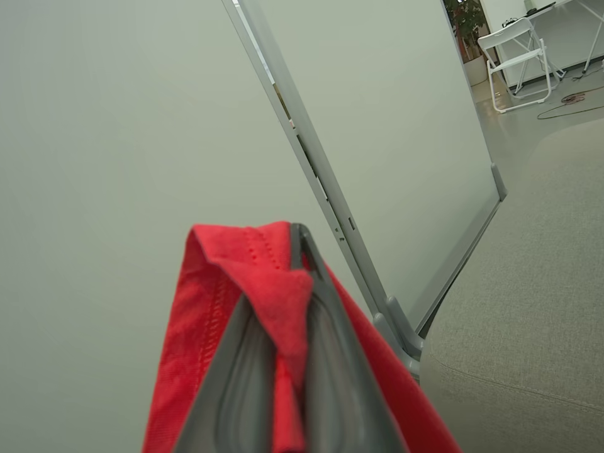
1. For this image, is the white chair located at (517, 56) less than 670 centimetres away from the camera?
yes
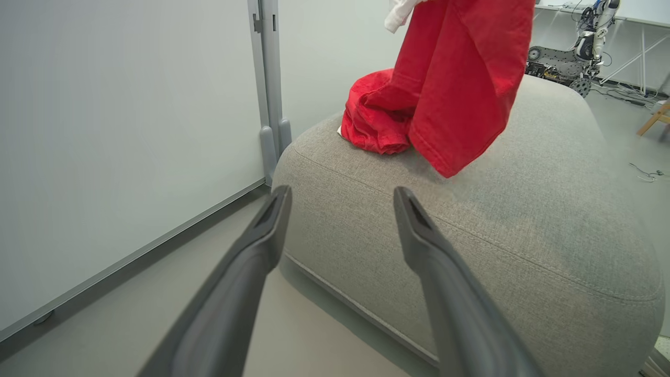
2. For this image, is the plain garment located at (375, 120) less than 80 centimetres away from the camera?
yes
